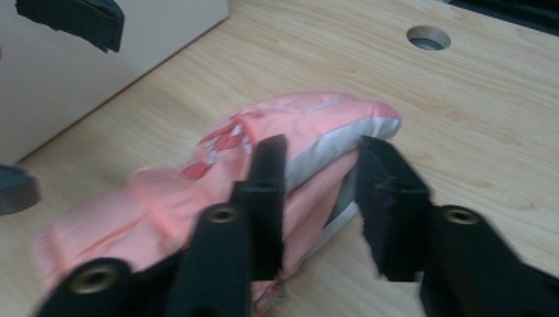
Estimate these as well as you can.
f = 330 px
Query: Tell me the distance from the camera to pixel <436, 145>.
Result: About 28.1 centimetres from the camera.
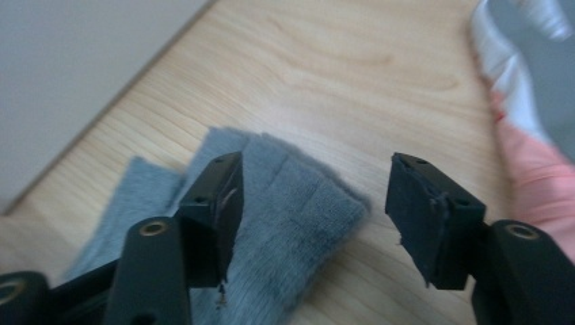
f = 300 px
Query: Tell me the distance from the camera to pixel <511, 192>.
Result: About 14.2 centimetres from the camera.
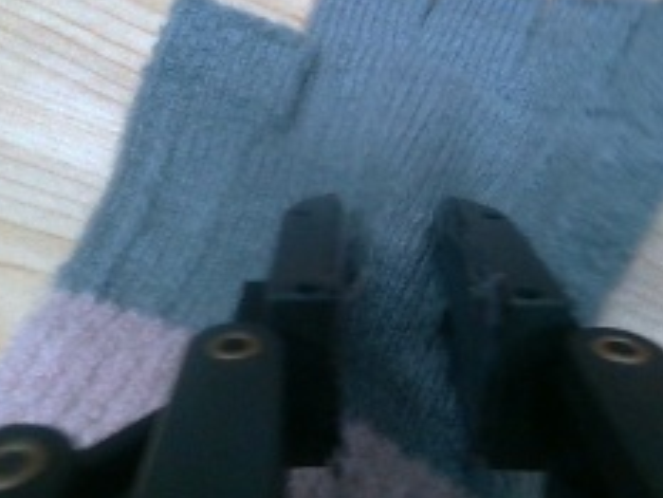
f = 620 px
Query: Tell me the distance from the camera to pixel <112, 493>.
Result: About 6.3 centimetres from the camera.
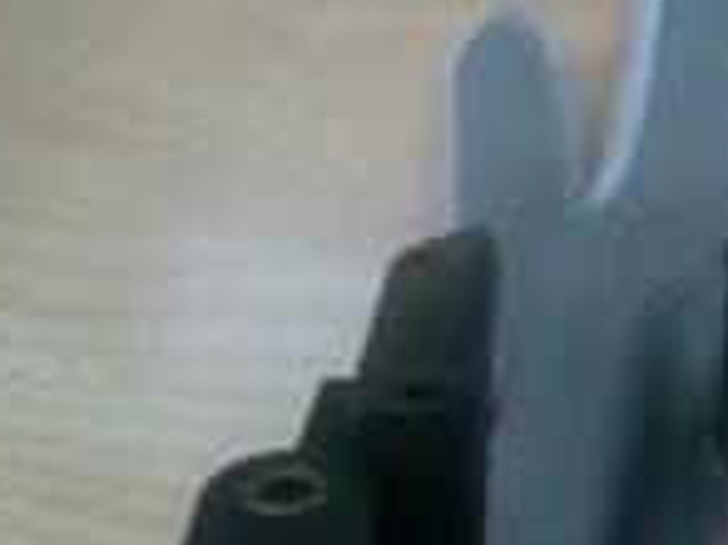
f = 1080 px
Query: Tell me the distance from the camera to pixel <507, 136>.
Result: About 17.3 centimetres from the camera.
